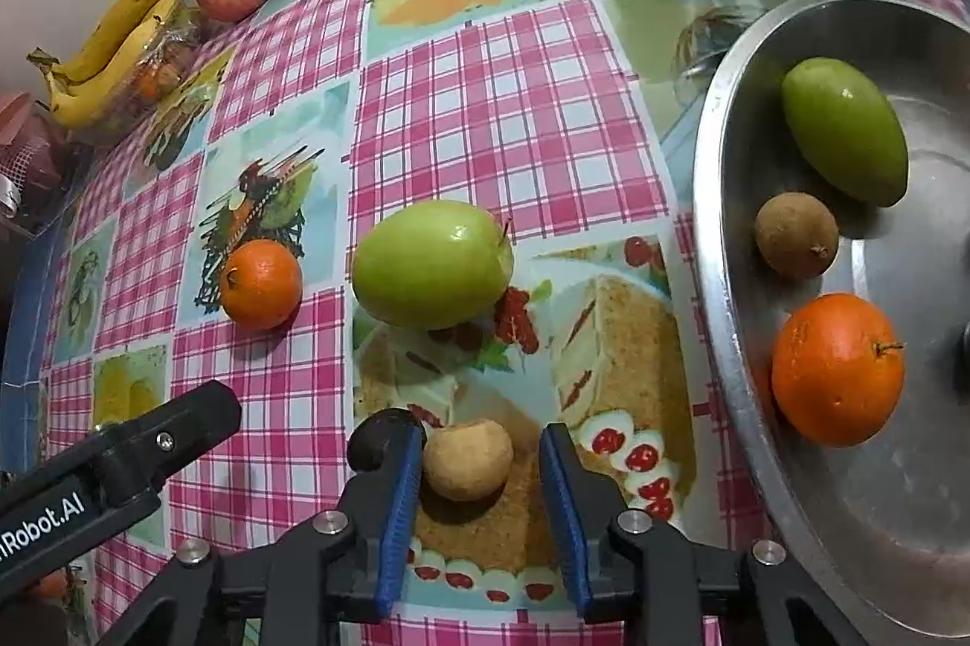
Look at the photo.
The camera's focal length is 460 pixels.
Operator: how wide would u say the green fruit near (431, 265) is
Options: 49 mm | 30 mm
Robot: 49 mm
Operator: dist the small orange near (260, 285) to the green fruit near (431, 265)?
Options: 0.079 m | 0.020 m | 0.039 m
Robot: 0.079 m
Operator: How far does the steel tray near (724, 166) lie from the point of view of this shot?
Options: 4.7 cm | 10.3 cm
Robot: 10.3 cm
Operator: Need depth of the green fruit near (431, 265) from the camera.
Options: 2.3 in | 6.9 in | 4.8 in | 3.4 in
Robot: 4.8 in
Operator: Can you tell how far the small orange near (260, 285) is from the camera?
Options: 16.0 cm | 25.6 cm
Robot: 16.0 cm
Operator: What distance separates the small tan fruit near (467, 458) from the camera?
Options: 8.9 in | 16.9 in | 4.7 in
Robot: 4.7 in
